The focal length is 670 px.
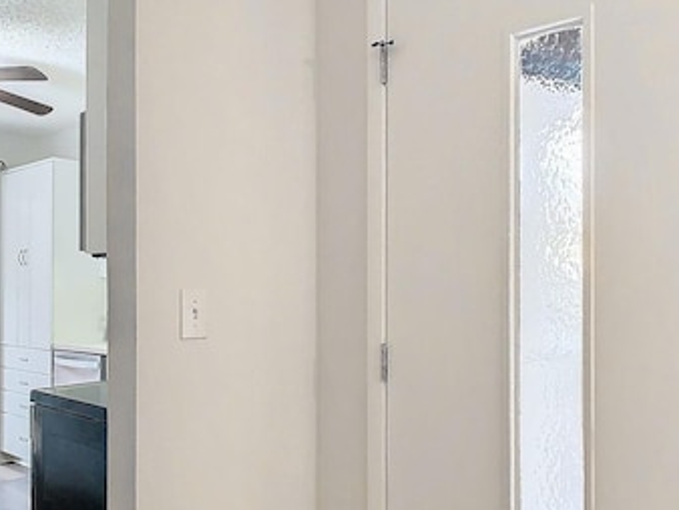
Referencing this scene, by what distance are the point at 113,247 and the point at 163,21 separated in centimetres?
58

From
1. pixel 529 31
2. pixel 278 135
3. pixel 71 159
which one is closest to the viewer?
pixel 529 31

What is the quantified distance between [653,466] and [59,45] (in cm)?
356

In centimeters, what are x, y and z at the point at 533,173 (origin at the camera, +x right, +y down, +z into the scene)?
(47, -19, 165)

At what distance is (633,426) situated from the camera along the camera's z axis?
1.46m

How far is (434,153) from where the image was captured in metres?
1.82

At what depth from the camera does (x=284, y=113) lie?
80.0 inches

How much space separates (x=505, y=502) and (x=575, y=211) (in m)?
0.73

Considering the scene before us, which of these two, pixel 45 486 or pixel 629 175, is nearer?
pixel 629 175

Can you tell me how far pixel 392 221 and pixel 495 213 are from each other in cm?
32

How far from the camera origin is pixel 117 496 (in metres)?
1.62

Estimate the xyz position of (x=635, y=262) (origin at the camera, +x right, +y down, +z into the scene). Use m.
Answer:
(0.65, 0.02, 1.48)

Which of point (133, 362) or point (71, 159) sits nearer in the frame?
point (133, 362)

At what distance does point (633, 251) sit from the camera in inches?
58.3

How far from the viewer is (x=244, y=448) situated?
184 centimetres

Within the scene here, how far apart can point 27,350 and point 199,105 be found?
392 centimetres

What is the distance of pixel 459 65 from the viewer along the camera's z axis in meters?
1.79

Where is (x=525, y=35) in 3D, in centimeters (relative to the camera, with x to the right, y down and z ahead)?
(45, -52, 168)

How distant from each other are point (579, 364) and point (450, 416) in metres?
0.37

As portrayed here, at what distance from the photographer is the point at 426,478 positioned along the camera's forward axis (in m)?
1.78

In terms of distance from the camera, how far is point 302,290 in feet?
6.72

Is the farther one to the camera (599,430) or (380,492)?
(380,492)

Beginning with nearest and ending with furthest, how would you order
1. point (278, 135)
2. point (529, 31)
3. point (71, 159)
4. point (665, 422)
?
point (665, 422) < point (529, 31) < point (278, 135) < point (71, 159)
